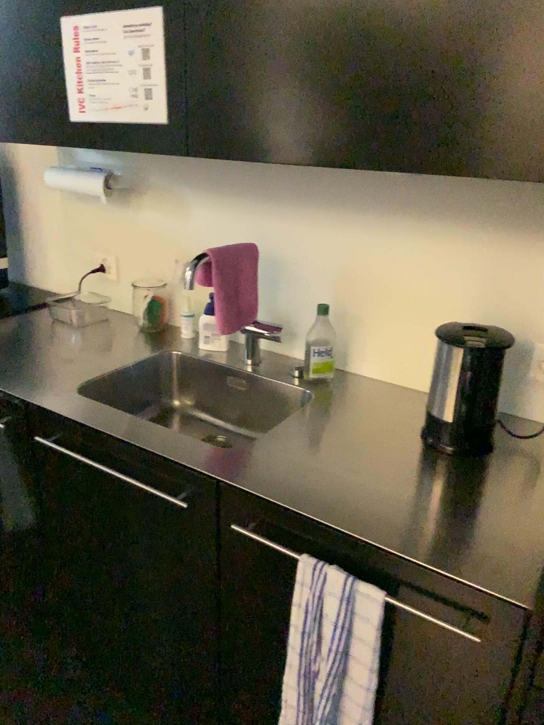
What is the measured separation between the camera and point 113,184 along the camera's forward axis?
73.6 inches

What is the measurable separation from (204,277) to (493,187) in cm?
67

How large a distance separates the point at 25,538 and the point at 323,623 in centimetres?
97

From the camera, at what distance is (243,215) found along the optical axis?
1.64 m

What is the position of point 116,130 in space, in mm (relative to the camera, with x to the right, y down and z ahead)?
(-344, -499, 1341)

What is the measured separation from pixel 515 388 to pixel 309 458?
530 mm

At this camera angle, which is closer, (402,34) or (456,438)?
(402,34)

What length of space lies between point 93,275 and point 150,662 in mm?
1218

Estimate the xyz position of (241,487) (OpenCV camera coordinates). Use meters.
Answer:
(-0.05, 0.24, 1.09)

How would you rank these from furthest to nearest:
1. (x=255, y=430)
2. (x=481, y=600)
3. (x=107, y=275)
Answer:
(x=107, y=275)
(x=255, y=430)
(x=481, y=600)

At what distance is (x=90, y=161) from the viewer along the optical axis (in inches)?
73.9

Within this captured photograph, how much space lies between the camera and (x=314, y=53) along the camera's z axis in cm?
103

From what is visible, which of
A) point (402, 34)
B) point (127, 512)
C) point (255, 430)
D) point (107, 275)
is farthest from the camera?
point (107, 275)

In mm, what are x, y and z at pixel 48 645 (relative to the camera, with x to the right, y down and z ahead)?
(-636, 831, 1721)

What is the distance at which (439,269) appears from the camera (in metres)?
1.39

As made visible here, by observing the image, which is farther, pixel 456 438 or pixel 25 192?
pixel 25 192

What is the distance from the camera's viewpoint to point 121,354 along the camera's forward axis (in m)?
1.66

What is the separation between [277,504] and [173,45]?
907 millimetres

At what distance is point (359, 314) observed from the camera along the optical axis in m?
1.53

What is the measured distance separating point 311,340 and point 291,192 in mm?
381

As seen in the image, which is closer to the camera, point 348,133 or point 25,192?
point 348,133

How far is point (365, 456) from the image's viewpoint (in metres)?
1.21

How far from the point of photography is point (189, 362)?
1702 mm
